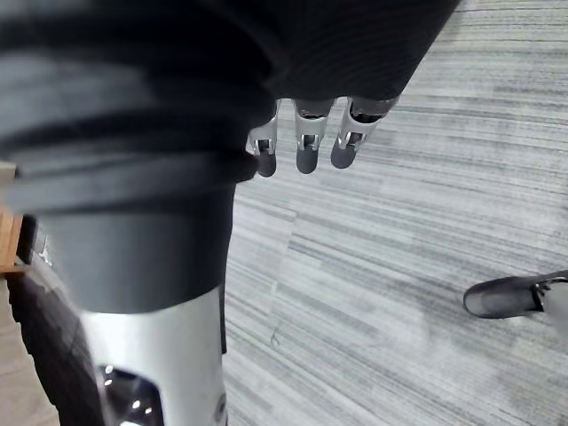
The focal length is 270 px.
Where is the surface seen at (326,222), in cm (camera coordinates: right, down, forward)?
(11.9, -0.4, 65.2)

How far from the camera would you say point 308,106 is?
123 millimetres

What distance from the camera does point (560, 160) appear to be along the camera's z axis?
445mm

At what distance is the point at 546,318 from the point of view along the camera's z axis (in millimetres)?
446

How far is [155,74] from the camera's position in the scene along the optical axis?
4.4 centimetres

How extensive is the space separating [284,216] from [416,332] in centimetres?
39.5

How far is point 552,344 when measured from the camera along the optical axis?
1.441 feet

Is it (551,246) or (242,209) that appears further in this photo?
(242,209)

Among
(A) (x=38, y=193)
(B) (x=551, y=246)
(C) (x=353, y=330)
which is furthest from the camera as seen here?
(C) (x=353, y=330)

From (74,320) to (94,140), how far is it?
1.438 m

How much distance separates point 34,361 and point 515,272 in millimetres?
1457

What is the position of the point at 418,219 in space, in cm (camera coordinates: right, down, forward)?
(28.9, -0.9, 54.9)

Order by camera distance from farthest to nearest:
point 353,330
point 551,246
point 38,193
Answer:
point 353,330
point 551,246
point 38,193

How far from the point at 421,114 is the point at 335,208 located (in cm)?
25.9

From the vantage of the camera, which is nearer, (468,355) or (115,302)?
(115,302)

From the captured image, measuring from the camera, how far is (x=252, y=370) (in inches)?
29.47

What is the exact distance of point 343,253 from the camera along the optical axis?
24.65 inches

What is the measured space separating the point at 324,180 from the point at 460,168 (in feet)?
0.906

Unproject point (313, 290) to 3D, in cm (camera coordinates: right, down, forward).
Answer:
(9.0, 16.5, 66.1)

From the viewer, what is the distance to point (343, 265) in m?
0.624

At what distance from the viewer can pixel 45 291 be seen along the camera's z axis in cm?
129.9

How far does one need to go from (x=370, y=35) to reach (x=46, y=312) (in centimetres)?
171.7

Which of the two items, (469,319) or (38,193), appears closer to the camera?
(38,193)
